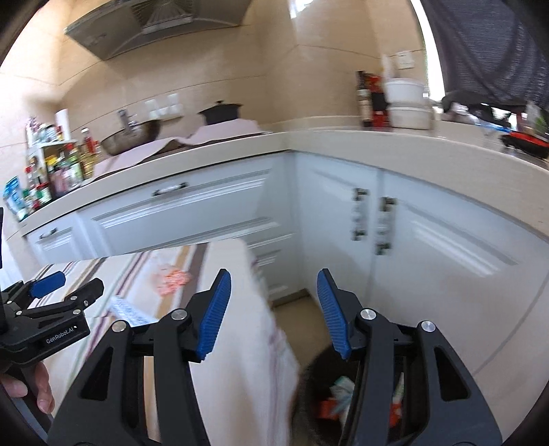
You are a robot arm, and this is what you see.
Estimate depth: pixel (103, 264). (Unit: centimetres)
37.0 centimetres.
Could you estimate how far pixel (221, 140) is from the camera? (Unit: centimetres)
63.2 centimetres.
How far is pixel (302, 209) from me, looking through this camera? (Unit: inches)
29.6 inches.
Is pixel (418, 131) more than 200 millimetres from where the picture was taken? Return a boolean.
True
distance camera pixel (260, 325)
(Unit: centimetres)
22.5 centimetres.
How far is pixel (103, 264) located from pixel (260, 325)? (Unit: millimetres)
413 millimetres.
